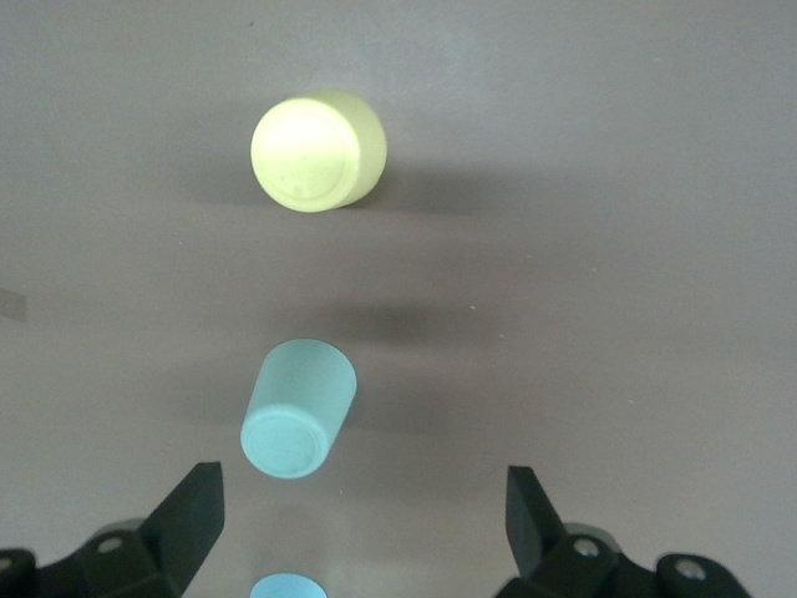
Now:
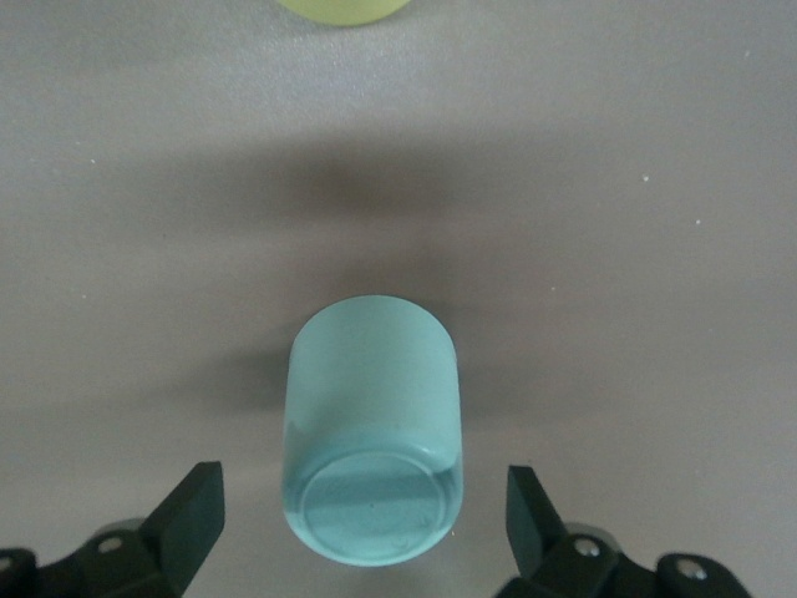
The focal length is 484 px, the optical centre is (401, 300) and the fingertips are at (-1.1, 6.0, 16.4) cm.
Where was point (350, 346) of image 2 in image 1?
[292, 366]
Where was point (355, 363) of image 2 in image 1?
[291, 375]
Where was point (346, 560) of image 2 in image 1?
[266, 471]
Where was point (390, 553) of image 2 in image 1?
[288, 471]
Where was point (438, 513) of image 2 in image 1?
[314, 455]
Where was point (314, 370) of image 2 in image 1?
[271, 375]
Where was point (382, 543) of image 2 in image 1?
[285, 465]
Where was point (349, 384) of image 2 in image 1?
[284, 384]
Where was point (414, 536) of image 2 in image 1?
[300, 464]
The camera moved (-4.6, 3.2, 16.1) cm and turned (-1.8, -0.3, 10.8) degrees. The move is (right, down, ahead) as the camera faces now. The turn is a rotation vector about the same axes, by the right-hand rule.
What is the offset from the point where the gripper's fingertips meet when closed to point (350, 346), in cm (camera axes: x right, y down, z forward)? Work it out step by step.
In image 1: (292, 366)
Lens distortion: small
With the camera's turn undone = (292, 366) rotated by (1.8, 0.3, -10.8) degrees = (308, 369)
Shift in x = 308 - 350 = -42 px
Pixels from centre = 308 - 401 = -93 px
Depth = (focal length · move right - pixels from centre · move ahead) / shift = (484 · (-4.6) - (-93) · 16.1) / (-42) = (-2226.4 - (-1497.3)) / (-42) = -729.1 / (-42) = 17.4 cm
Right of the camera = (x - centre x) · depth / focal length = (350 - 401) · 17.4 / 484 = -1.8 cm
Down from the camera = (y - centre y) · depth / focal length = (346 - 300) · 17.4 / 484 = 1.7 cm
Offset = (right, down, depth) - fingertips = (-1.8, 1.7, 17.4) - (-1.1, 6.0, 16.4) = (-0.7, -4.3, 1.0) cm
Between the fingers? no
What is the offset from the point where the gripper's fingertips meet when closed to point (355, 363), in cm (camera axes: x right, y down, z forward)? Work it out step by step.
In image 1: (291, 375)
Lens distortion: small
With the camera's turn undone = (291, 375) rotated by (1.8, 0.3, -10.8) degrees = (309, 378)
Shift in x = 309 - 355 = -46 px
Pixels from centre = 309 - 401 = -92 px
Depth = (focal length · move right - pixels from centre · move ahead) / shift = (484 · (-4.6) - (-92) · 16.1) / (-46) = (-2226.4 - (-1481.2)) / (-46) = -745.2 / (-46) = 16.2 cm
Right of the camera = (x - centre x) · depth / focal length = (355 - 401) · 16.2 / 484 = -1.5 cm
Down from the camera = (y - centre y) · depth / focal length = (363 - 300) · 16.2 / 484 = 2.1 cm
Offset = (right, down, depth) - fingertips = (-1.5, 2.1, 16.2) - (-1.1, 6.0, 16.4) = (-0.4, -3.9, -0.2) cm
Between the fingers? no
